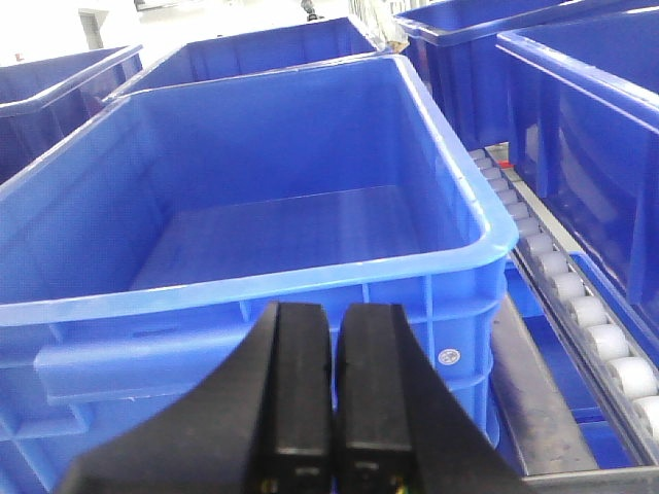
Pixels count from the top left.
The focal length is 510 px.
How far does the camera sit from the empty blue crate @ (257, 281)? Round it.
Roughly 20 cm.

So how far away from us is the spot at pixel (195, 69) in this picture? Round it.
Roughly 90 cm.

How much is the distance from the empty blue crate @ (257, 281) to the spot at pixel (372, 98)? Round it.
Roughly 41 cm.

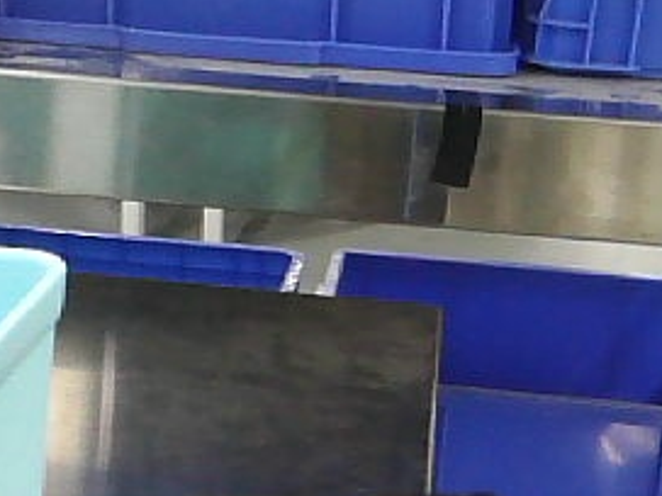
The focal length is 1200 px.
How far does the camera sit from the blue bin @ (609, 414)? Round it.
Roughly 106 cm.

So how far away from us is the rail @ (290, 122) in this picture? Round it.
Roughly 56 cm.

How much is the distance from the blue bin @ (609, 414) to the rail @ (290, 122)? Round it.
Roughly 61 cm.

